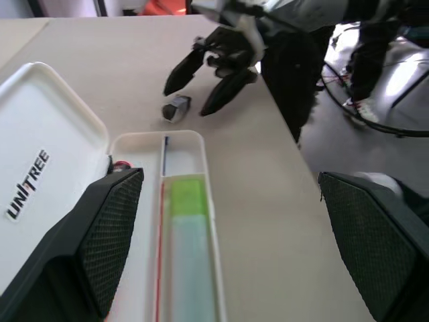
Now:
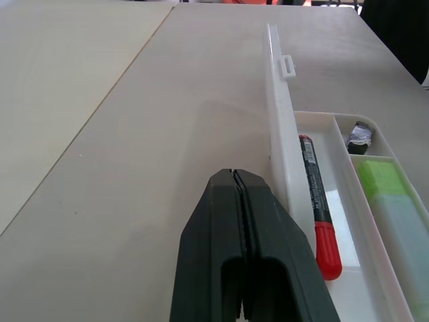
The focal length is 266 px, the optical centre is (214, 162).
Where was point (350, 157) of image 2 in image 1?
[163, 180]
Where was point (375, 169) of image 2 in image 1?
[181, 189]
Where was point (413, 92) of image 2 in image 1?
[256, 101]
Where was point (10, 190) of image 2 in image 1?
out of view
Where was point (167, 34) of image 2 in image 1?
[29, 56]
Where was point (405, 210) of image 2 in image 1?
[195, 229]
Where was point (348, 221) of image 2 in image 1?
[148, 246]
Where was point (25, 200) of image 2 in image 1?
out of view
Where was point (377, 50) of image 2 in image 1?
hidden
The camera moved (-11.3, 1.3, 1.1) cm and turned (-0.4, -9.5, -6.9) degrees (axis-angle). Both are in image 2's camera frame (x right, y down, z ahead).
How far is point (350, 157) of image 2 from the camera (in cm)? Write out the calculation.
Same point in image 1: (163, 180)
Lens distortion: small
Without the rotation = (163, 180) rotated by (0.4, 9.5, 6.9) degrees = (206, 174)
Parallax in x = 206 - 350 = -144 px
Pixels from centre = 206 - 214 = -8 px
Depth = (focal length × move right - pixels from centre × move ahead) / parallax = (266 × (-11.3) - (-8) × 1.1) / (-144) = (-3005.8 - (-8.8)) / (-144) = -2997 / (-144) = 20.8 cm
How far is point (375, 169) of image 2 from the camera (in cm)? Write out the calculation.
Same point in image 1: (181, 189)
Lens distortion: small
Without the rotation = (181, 189) rotated by (0.4, 9.5, 6.9) degrees = (222, 185)
Parallax in x = 222 - 375 = -153 px
Pixels from centre = 222 - 214 = 8 px
Depth = (focal length × move right - pixels from centre × move ahead) / parallax = (266 × (-11.3) - 8 × 1.1) / (-153) = (-3005.8 - 8.8) / (-153) = -3014.6 / (-153) = 19.7 cm
